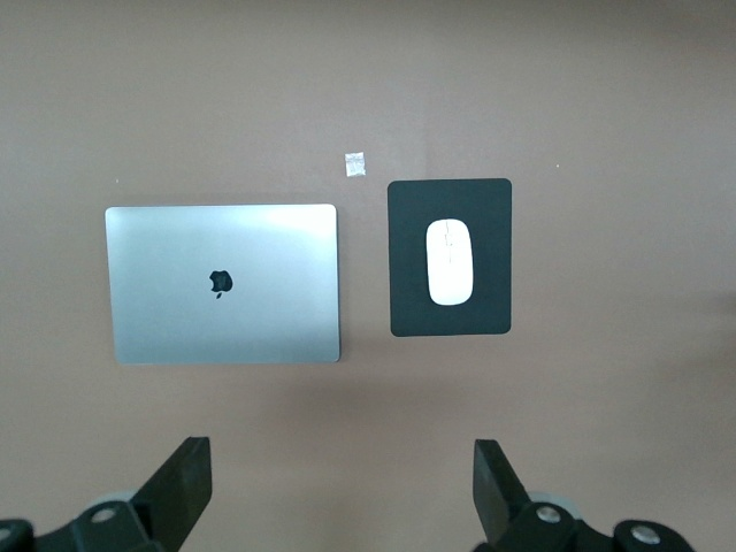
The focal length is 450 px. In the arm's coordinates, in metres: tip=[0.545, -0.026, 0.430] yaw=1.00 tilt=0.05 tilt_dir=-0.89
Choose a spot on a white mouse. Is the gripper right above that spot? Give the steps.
White mouse: pixel (449, 236)
Going straight down, the gripper lands at: (368, 284)
Offset right in the image ~ 0.106 m
Offset up in the image ~ 0.063 m
Image right, in the arm's axes = (cos(yaw), sin(yaw)) = (cos(1.00), sin(1.00)) = (0.540, 0.841)
Image up, in the arm's axes = (-sin(yaw), cos(yaw)) = (-0.841, 0.540)
Move = offset right * image right + offset up * image up = 0.106 * (0.540, 0.841) + 0.063 * (-0.841, 0.540) = (0.004, 0.123) m
Goal = tip + move = (0.545, -0.026) + (0.004, 0.123) = (0.549, 0.097) m
Distance to move = sqrt(0.004**2 + 0.123**2) = 0.123 m
Lined up (within 0.02 m)? 0.123 >= 0.02, so no
